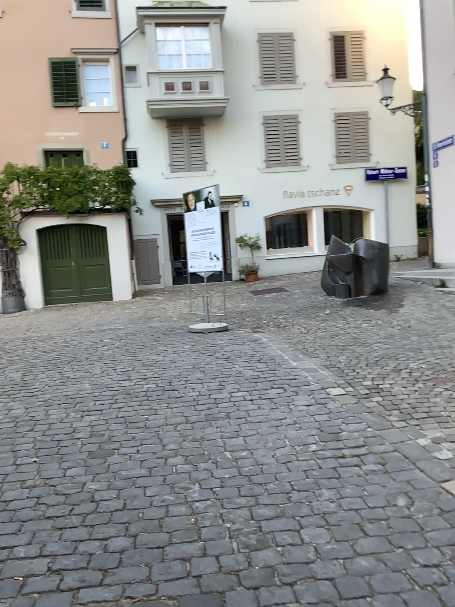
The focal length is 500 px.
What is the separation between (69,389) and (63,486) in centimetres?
206

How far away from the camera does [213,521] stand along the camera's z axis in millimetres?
2457

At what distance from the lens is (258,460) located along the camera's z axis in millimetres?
3148

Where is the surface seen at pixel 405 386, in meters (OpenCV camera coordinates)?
(1.55, 0.78, 4.36)

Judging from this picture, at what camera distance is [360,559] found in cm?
212

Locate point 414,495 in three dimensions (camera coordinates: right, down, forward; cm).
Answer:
(98, 104, 262)

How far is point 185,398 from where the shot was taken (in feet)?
14.7

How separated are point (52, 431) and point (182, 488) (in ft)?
4.82

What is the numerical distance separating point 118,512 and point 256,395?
2.04 m

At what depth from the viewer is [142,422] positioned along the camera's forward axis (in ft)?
12.9

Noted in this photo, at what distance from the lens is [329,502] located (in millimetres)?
2588

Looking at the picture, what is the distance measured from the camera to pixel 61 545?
2332 mm

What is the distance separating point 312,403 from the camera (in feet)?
13.7

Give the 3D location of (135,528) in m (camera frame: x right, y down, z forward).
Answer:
(-0.44, 1.12, 2.44)

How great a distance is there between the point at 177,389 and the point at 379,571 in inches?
116

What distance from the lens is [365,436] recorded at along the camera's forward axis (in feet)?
11.2
